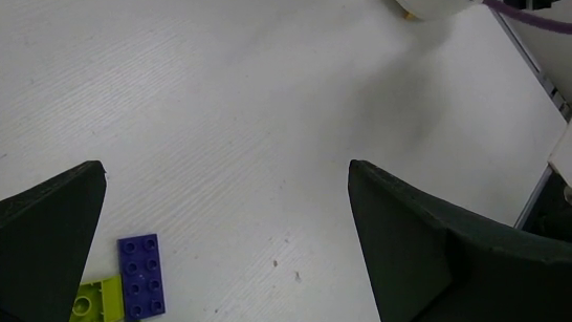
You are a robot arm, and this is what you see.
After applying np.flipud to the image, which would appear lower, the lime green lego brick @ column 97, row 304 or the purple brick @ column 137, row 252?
The purple brick
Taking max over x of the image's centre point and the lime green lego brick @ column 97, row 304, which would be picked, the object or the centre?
The centre
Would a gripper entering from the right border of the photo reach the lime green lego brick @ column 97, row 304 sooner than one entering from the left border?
No
